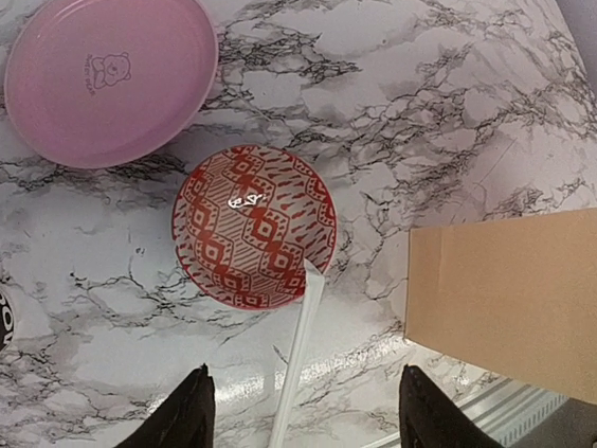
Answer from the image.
Q: What's the approach-axis offset to the paper bag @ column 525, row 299 from the fingertips?
A: 3.5 in
Q: Do we move right or left to line up with the paper bag?
A: right
